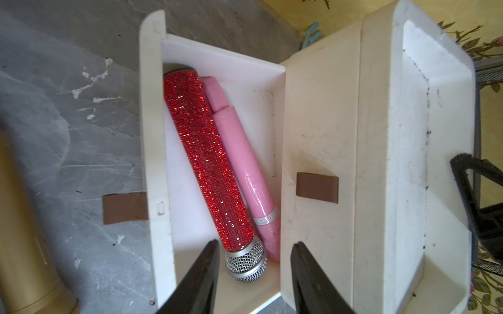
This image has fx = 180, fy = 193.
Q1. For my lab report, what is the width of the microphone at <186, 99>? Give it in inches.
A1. Approx. 1.4 inches

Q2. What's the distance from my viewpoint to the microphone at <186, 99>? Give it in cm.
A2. Approx. 16.7 centimetres

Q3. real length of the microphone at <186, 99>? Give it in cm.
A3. Approx. 22.1 centimetres

